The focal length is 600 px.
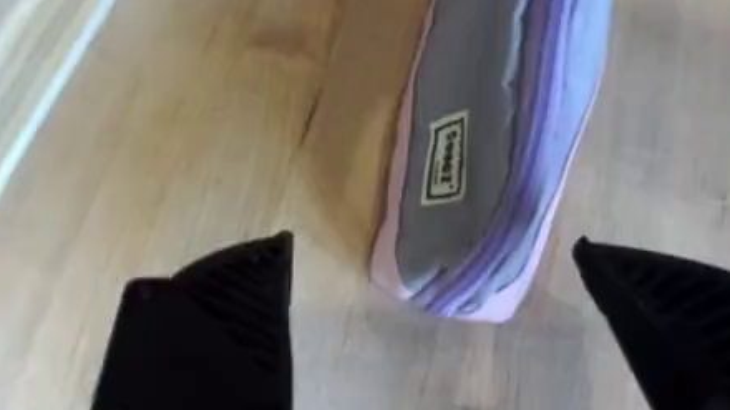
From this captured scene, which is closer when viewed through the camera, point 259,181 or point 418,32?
point 259,181

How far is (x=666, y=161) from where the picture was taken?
33.1cm

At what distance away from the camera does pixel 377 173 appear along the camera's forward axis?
12.39 inches

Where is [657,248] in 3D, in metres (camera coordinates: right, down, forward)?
(0.143, 0.022, 0.317)

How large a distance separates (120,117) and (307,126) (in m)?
0.100

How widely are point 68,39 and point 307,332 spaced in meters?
0.201

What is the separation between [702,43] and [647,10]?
0.034 m

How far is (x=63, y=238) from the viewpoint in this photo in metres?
0.292

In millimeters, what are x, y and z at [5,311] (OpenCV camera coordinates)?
(-177, 52, 280)

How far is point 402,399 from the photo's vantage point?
28.5 cm

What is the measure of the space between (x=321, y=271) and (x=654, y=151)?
183 mm

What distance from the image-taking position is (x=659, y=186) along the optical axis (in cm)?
32.6

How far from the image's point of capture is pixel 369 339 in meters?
0.292

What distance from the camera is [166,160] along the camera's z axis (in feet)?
1.008

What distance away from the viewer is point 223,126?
1.032 ft

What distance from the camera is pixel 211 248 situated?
297mm

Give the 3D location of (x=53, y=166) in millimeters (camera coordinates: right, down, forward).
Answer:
(-162, -20, 301)

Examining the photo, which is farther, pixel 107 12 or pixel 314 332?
pixel 107 12

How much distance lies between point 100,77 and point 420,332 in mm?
216

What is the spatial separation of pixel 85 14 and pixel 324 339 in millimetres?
216

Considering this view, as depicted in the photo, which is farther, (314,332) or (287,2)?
(287,2)
